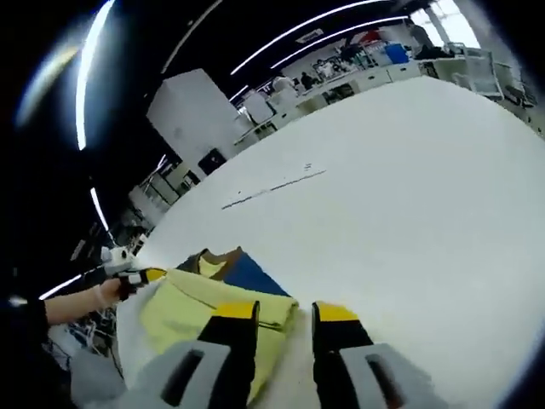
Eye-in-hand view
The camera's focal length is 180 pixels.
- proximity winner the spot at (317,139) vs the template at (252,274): template at (252,274)
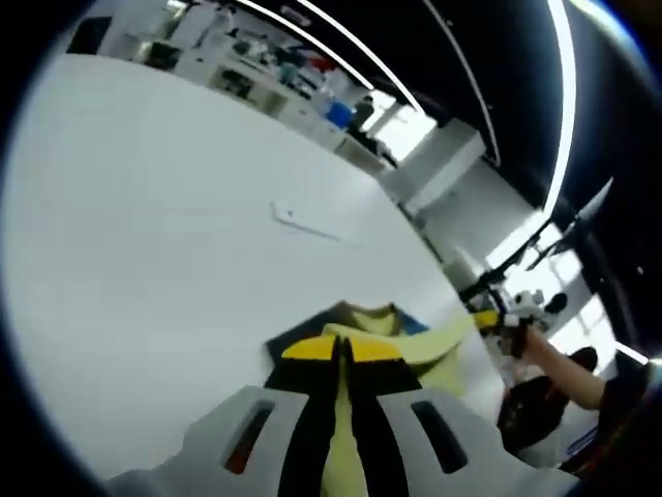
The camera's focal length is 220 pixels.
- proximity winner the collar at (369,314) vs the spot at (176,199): spot at (176,199)
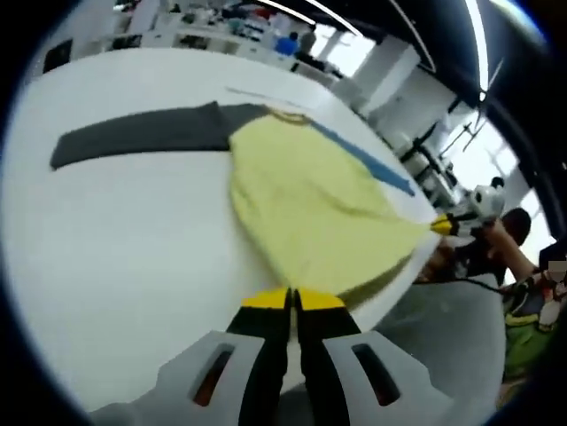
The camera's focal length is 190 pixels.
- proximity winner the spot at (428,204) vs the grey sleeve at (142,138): grey sleeve at (142,138)
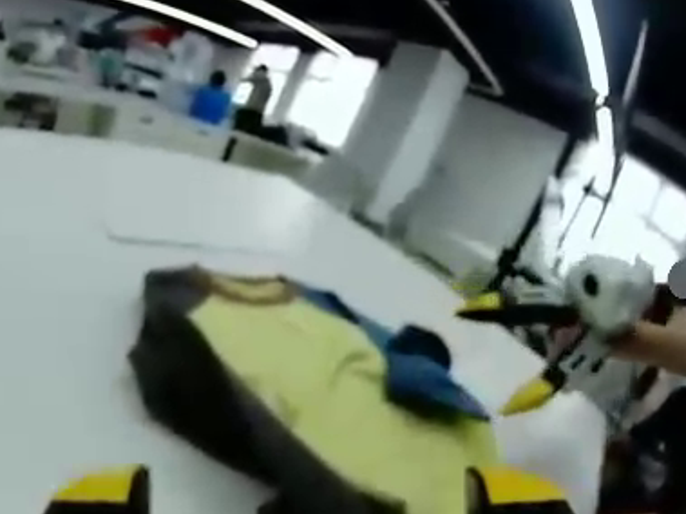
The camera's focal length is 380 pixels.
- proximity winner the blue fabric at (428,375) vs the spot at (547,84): blue fabric at (428,375)
